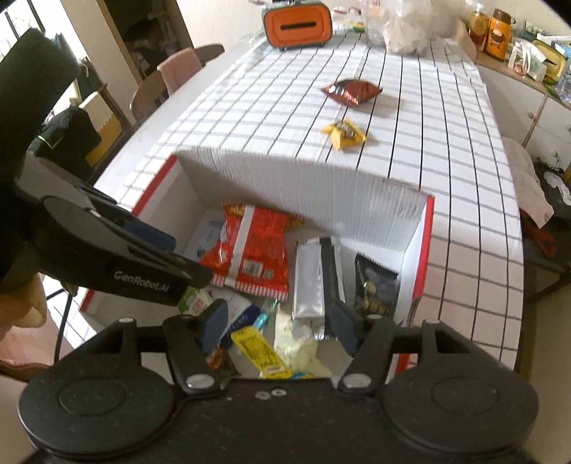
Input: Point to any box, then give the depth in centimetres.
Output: [303, 185], 25.8cm
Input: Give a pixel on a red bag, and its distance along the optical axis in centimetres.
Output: [352, 92], 39.6cm
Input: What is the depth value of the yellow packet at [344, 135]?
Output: 37.1cm
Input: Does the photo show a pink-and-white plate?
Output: No
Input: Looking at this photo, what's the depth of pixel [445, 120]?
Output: 38.7cm
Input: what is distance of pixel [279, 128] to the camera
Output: 43.2cm
